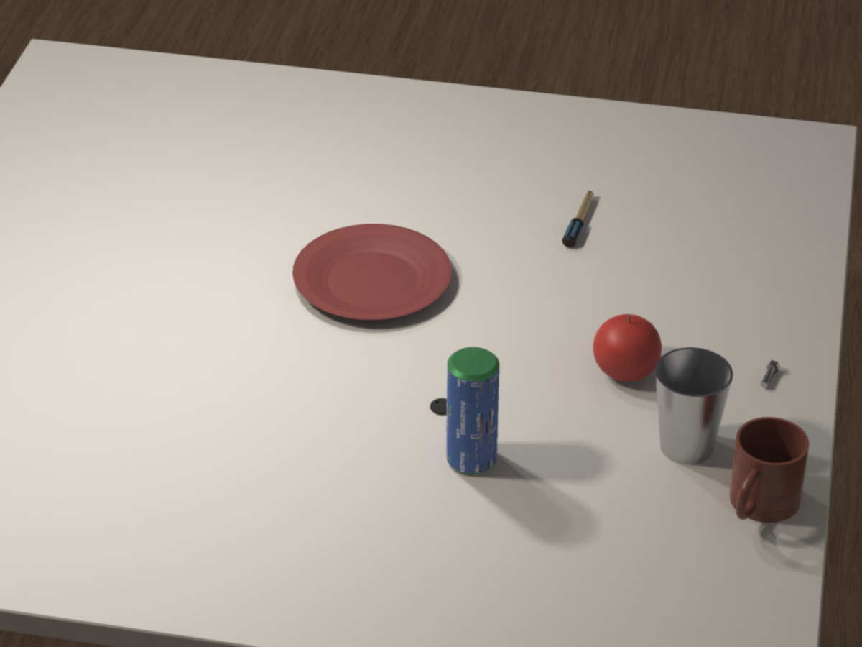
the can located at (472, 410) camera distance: 7.2 feet
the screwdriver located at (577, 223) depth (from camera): 8.5 feet
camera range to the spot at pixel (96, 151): 9.0 feet
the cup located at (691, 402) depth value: 7.3 feet
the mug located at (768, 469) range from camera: 7.1 feet
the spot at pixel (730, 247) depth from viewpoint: 8.5 feet
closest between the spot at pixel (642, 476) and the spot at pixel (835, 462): the spot at pixel (642, 476)
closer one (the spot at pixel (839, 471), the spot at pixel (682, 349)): the spot at pixel (682, 349)
